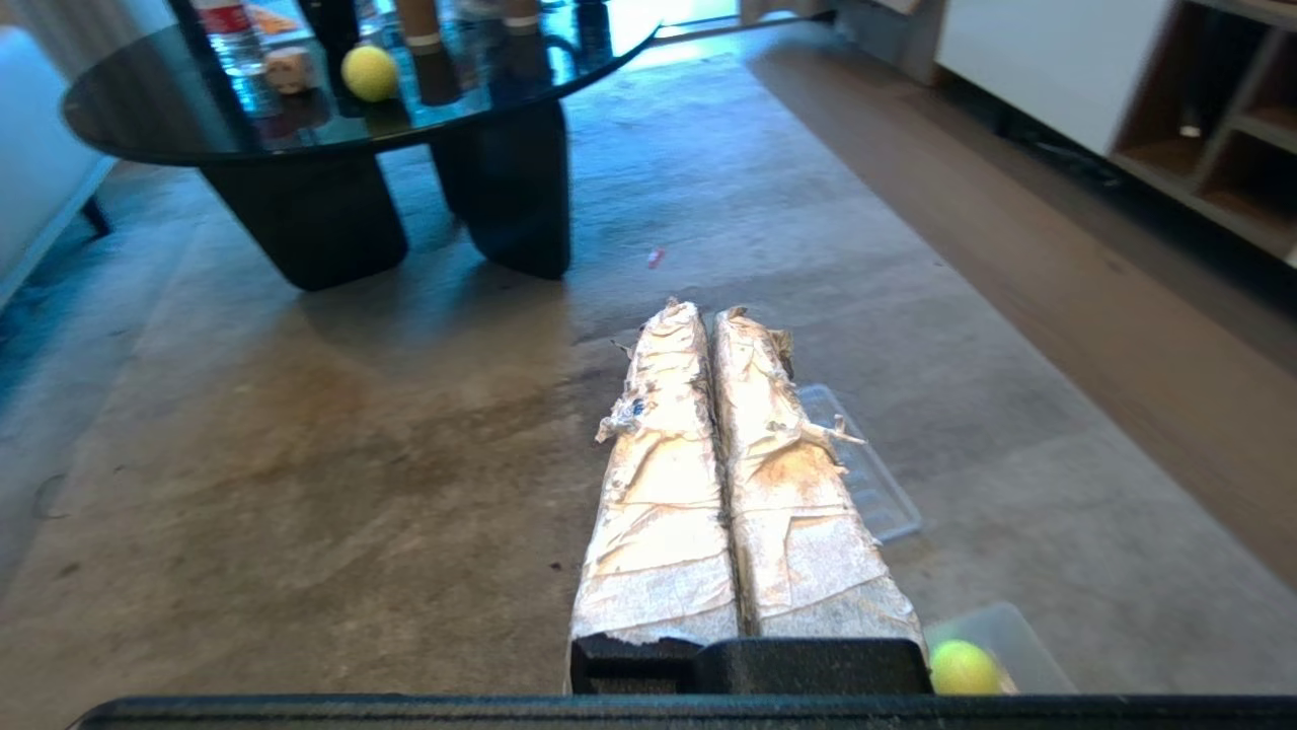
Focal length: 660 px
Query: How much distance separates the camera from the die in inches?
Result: 35.1 inches.
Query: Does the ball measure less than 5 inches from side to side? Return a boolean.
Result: True
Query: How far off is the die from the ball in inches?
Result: 6.2 inches.
